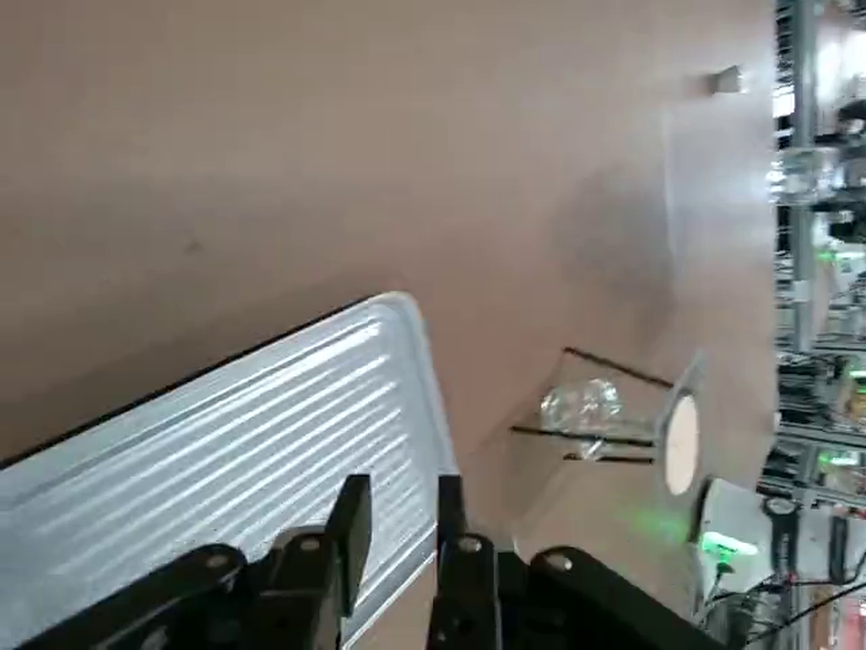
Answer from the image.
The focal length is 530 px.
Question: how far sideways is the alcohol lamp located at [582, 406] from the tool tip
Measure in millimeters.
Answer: 144 to the right

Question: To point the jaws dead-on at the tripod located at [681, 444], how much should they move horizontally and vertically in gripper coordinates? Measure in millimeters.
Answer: 230 to the right / 94 down

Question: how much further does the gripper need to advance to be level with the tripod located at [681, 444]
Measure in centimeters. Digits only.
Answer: 32.0

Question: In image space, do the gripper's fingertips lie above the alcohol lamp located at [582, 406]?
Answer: no

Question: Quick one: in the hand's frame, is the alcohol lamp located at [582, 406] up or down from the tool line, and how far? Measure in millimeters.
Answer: 65 down

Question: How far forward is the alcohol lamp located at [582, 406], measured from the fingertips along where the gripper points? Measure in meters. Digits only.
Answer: 0.346

